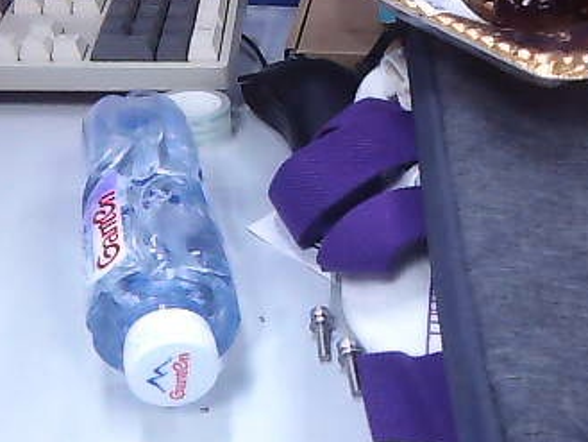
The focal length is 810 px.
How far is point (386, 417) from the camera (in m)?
0.283
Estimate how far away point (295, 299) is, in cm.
35.2
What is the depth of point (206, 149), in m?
0.465
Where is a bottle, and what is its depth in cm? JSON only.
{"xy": [163, 317], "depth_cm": 26.6}
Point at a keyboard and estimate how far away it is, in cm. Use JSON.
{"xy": [99, 22], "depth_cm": 52.0}
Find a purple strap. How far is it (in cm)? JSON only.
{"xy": [404, 387], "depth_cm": 28.0}
